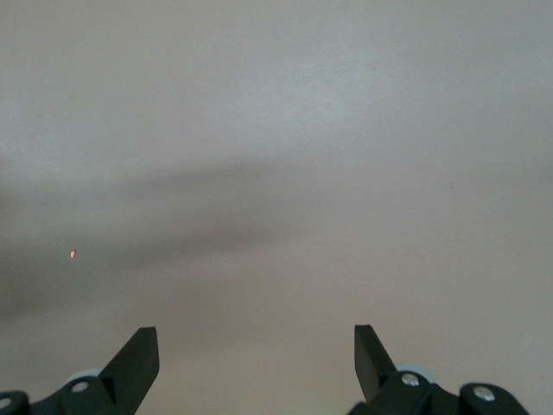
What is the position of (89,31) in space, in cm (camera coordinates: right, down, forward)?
(-28.2, -26.4, 49.3)

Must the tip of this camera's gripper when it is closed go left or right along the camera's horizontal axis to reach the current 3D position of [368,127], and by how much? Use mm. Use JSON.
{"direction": "right", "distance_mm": 155}

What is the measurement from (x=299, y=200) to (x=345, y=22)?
28.1 centimetres

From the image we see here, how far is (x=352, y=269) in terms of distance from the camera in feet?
1.929

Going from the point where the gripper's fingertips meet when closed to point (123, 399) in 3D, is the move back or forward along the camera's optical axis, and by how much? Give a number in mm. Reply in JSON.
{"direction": "back", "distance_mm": 45}

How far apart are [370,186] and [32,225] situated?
0.567 meters

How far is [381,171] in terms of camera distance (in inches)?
21.77

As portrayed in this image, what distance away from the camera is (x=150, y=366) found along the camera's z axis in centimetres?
14.2

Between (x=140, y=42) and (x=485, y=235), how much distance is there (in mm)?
649

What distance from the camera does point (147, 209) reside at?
0.553m

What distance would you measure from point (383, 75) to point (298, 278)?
0.362m

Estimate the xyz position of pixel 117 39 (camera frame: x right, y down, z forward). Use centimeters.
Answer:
(-24.2, -25.4, 49.7)

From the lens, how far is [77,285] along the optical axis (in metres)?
0.577

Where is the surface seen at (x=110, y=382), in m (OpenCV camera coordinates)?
(-0.058, 0.059, 0.113)

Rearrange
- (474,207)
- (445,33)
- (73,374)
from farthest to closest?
(73,374) → (474,207) → (445,33)

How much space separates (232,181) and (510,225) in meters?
0.489

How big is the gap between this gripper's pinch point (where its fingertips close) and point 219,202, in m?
0.407

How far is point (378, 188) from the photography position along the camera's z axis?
55.9 centimetres

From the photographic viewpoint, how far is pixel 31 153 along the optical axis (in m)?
0.527

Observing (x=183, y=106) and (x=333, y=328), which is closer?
(x=183, y=106)

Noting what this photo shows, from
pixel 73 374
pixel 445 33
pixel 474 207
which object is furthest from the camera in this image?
pixel 73 374

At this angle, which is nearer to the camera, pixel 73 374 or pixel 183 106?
pixel 183 106

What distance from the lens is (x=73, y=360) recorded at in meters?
0.606

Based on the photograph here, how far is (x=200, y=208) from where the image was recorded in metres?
0.556

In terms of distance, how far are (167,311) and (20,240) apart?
0.271 meters

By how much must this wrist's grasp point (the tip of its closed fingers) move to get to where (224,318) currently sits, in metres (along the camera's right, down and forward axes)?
(-0.087, 0.137, 0.435)

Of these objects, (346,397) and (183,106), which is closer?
(183,106)
